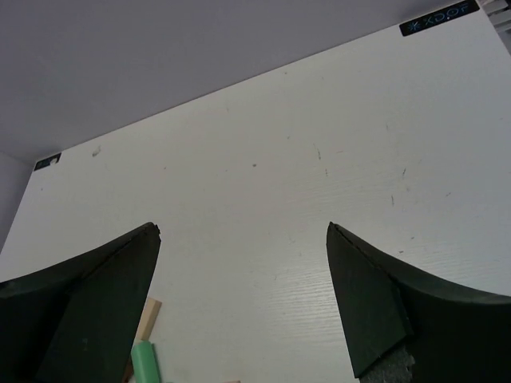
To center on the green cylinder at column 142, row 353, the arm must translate left.
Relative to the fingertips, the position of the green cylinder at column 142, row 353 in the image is lower.
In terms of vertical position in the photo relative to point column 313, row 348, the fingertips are further up.
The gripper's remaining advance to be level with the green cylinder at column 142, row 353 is 0.023m.
